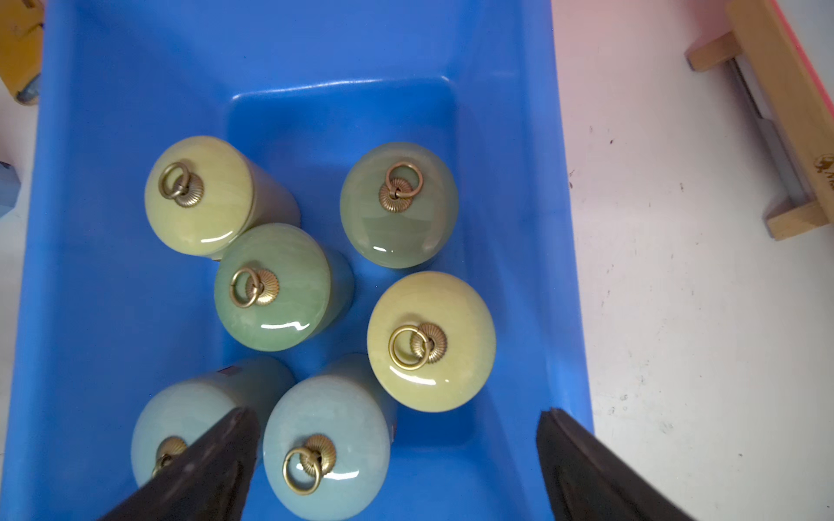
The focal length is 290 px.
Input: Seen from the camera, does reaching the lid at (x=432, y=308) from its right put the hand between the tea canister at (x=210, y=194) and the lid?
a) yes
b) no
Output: b) no
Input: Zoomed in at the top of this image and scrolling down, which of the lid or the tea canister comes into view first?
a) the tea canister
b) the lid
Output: a) the tea canister
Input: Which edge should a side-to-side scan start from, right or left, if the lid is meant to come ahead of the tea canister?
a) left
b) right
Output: b) right
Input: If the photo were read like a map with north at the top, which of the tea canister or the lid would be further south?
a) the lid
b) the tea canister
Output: a) the lid
